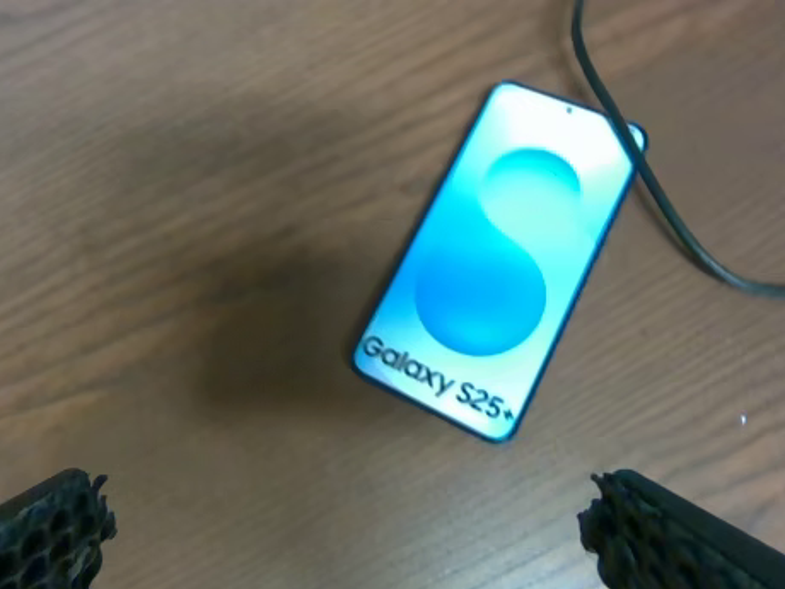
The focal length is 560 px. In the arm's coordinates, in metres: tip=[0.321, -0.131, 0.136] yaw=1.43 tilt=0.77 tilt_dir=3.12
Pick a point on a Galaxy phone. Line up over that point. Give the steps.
Galaxy phone: at (461, 335)
Going straight down, the gripper lands at: (377, 494)
Gap right in the picture ~ 0.037 m
Gap up in the picture ~ 0.064 m
Picture right, in the arm's axes = (cos(yaw), sin(yaw)) = (cos(1.43), sin(1.43)) = (0.140, 0.990)
Picture up, in the arm's axes = (-sin(yaw), cos(yaw)) = (-0.990, 0.140)
Move = gap right * picture right + gap up * picture up = 0.037 * (0.140, 0.990) + 0.064 * (-0.990, 0.140) = (-0.058, 0.046) m
New position = tip + move = (0.321, -0.131) + (-0.058, 0.046) = (0.263, -0.085) m
Distance to move = sqrt((-0.058)**2 + 0.046**2) = 0.074 m
Lined up before moving (within 0.02 m)? 0.074 >= 0.02, so no
